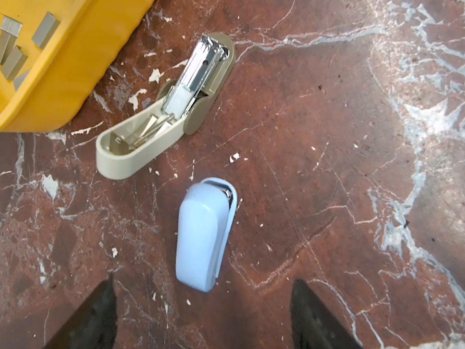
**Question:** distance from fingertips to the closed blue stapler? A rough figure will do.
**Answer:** The separation between the fingertips and the closed blue stapler measures 2 in.

